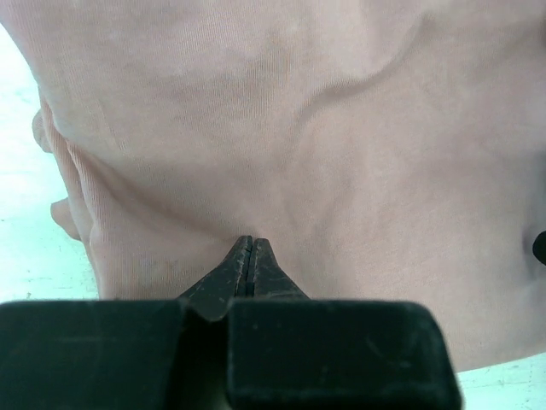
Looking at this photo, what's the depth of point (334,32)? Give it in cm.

13.5 centimetres.

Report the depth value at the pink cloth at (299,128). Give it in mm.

140 millimetres.

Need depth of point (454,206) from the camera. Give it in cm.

15.8 centimetres.

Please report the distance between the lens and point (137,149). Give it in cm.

12.7 centimetres.

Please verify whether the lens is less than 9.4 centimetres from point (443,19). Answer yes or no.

No.

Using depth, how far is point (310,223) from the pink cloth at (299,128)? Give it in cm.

4.1 centimetres.

